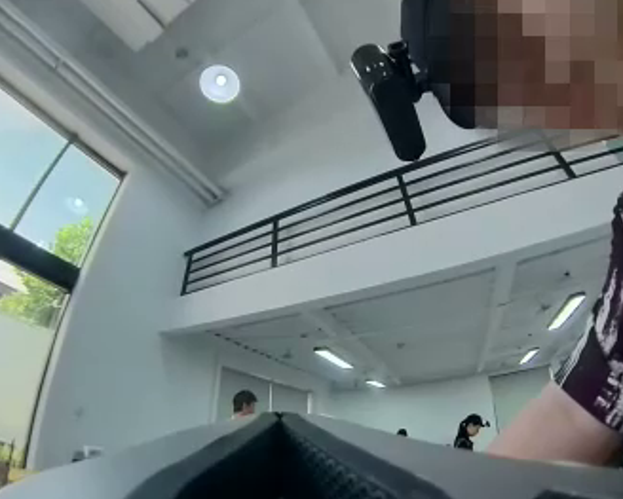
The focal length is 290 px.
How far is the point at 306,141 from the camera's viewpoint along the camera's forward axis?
400.1 centimetres

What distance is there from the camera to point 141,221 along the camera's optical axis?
3.509 meters

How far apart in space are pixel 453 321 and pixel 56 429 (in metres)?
4.613

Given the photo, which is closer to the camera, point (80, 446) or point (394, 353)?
point (80, 446)

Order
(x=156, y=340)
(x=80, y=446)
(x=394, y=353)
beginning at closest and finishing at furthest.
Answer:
1. (x=80, y=446)
2. (x=156, y=340)
3. (x=394, y=353)

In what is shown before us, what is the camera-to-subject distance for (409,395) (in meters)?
5.971

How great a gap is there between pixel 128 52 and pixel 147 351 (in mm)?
4344

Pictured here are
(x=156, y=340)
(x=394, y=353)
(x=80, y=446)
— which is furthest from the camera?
(x=394, y=353)

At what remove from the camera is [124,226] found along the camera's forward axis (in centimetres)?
323.8

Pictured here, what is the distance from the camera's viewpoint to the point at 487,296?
298.0 centimetres

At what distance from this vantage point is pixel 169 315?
129.69 inches

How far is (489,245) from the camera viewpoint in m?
2.096

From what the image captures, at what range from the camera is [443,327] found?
3.651 m

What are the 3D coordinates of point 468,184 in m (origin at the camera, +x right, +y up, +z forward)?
(1.546, 0.644, 2.703)

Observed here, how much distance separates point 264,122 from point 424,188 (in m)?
3.092

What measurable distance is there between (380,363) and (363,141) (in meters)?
3.719

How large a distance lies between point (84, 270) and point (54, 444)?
1.896 m

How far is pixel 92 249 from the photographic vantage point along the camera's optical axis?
2.816 metres

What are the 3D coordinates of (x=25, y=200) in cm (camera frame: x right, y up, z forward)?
(-314.0, 62.8, 228.0)

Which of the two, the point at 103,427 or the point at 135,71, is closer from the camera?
the point at 103,427

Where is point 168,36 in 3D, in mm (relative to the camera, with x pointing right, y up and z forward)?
(-1933, 3109, 3312)

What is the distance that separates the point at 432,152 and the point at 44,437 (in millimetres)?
4951

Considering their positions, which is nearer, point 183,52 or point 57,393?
point 57,393
